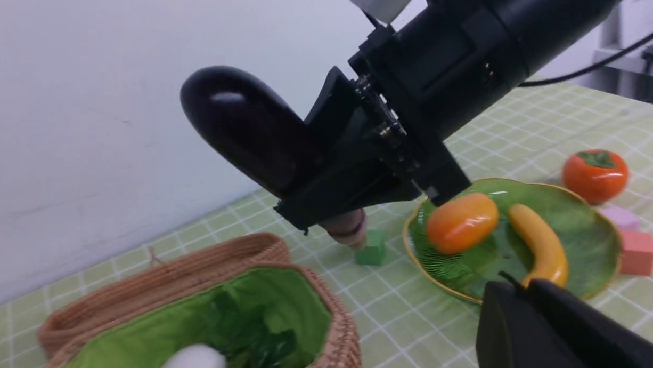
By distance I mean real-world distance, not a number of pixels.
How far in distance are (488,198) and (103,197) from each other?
53.4 cm

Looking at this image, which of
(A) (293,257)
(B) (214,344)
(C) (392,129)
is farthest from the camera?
(A) (293,257)

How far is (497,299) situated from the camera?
103 millimetres

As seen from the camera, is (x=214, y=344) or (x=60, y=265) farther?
(x=60, y=265)

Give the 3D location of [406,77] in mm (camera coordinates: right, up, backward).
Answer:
(40, 54, -243)

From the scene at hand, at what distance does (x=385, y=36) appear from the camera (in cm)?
25.1

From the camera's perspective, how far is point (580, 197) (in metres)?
0.61

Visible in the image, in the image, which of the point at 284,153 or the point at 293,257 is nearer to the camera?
the point at 284,153

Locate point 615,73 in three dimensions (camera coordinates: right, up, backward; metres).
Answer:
(0.690, 0.264, -1.152)

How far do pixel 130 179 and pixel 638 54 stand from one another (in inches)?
43.17

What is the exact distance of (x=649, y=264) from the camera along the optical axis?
0.52m

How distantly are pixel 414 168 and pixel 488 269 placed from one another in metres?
0.37

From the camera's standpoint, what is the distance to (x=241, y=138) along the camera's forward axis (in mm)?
250

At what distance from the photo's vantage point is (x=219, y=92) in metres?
0.25

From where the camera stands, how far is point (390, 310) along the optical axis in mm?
553

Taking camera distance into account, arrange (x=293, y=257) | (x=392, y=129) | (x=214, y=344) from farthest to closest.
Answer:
1. (x=293, y=257)
2. (x=214, y=344)
3. (x=392, y=129)

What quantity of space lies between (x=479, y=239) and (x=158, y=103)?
0.47 meters

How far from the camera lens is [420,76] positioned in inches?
9.49

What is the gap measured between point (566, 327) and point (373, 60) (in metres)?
0.18

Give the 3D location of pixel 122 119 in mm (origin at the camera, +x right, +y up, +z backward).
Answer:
(-283, 89, -674)

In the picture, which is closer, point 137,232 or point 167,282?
point 167,282

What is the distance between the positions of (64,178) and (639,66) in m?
1.18

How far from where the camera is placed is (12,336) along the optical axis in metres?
0.61
